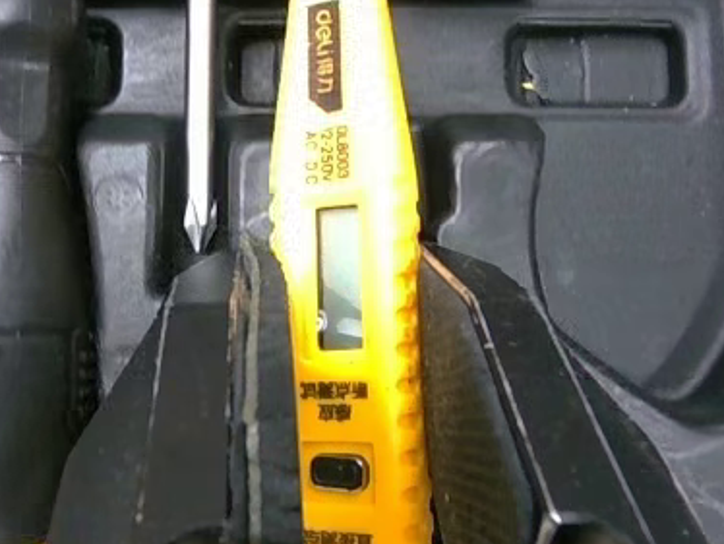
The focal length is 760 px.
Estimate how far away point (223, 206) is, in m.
0.111
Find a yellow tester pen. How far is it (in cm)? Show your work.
Position in the image: (339, 177)
Opposite edges: (269, 246), (418, 240)
Size in the image = √((418 − 269)² + (246 − 240)²) = 149 px
Physical size ≈ 1.9 cm
Depth = focal length × physical size / size in the image = 760 × 1.9 / 149 = 9.7 cm
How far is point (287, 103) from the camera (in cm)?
10.4
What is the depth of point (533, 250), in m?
0.107
